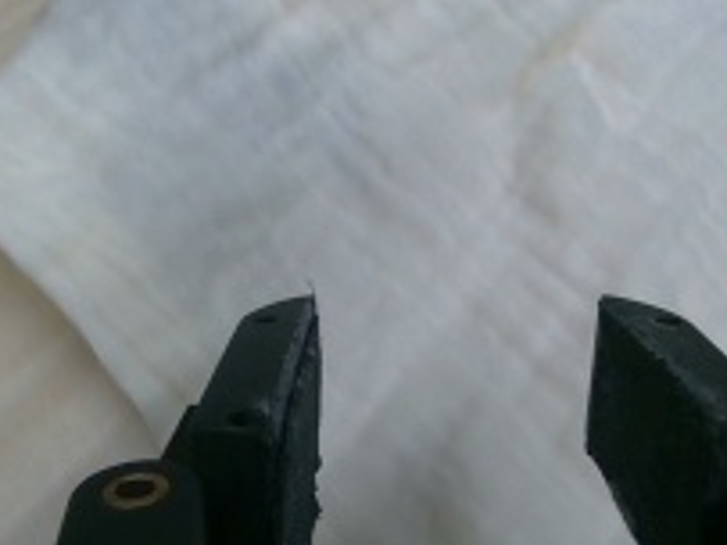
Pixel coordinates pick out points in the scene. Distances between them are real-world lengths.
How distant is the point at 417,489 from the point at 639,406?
6.8 centimetres

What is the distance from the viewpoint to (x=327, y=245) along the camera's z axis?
17.0 cm

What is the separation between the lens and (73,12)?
19.8 centimetres

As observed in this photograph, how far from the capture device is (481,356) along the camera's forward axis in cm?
16.0

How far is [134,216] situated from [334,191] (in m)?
0.044

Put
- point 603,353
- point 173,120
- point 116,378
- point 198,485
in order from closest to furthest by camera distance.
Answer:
1. point 198,485
2. point 603,353
3. point 116,378
4. point 173,120

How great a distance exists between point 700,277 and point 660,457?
0.103 meters

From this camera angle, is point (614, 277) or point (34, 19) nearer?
point (614, 277)

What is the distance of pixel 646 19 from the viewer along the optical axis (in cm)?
21.0

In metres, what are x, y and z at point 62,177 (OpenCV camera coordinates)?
(-0.066, -0.021, 0.174)

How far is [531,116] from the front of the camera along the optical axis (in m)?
0.191

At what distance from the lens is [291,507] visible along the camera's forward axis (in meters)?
0.079

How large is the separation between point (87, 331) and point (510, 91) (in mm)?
114

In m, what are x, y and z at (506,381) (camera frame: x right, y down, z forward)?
(0.029, 0.023, 0.158)

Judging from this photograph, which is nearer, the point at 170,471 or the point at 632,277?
the point at 170,471

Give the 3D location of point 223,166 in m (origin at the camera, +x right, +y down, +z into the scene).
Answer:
(-0.031, -0.024, 0.179)

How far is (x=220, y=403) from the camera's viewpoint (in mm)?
78

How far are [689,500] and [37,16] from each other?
186 mm

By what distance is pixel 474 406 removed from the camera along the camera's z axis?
0.508ft

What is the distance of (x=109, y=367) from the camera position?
0.154m

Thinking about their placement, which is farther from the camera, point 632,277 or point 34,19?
point 34,19

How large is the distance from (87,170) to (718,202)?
0.478 feet

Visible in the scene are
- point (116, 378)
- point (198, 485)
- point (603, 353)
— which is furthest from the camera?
point (116, 378)
